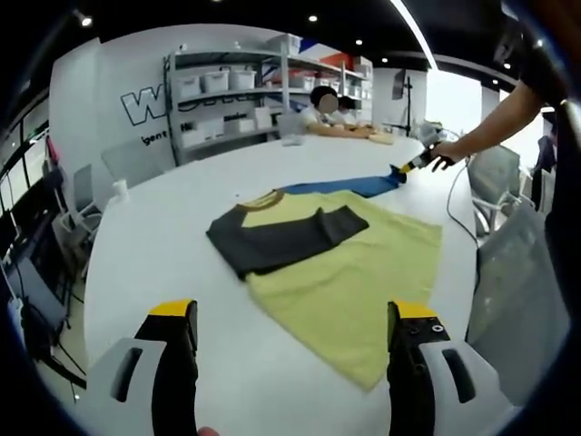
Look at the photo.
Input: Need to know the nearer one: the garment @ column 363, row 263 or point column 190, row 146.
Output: The garment @ column 363, row 263 is closer.
